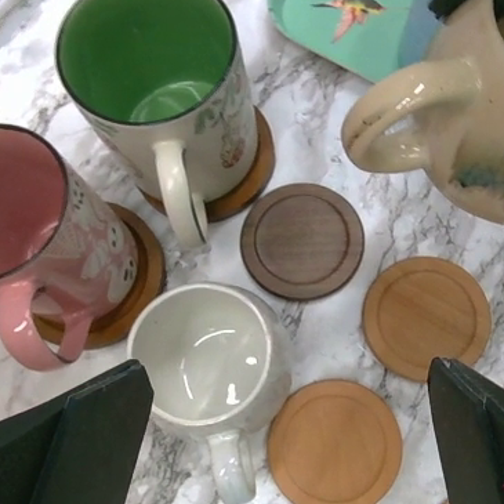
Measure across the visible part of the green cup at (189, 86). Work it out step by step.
Real size ≈ 9.4 cm
Endpoints: (108, 146), (240, 49)
Size in the image = √((240 - 108)² + (146 - 49)²) = 164 px
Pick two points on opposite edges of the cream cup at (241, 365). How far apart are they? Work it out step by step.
Real size ≈ 8.2 cm
Endpoints: (167, 429), (284, 329)
Size in the image = √((284 - 167)² + (429 - 329)²) = 154 px
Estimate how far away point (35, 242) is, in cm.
33.9
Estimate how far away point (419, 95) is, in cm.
18.7
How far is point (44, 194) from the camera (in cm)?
31.3
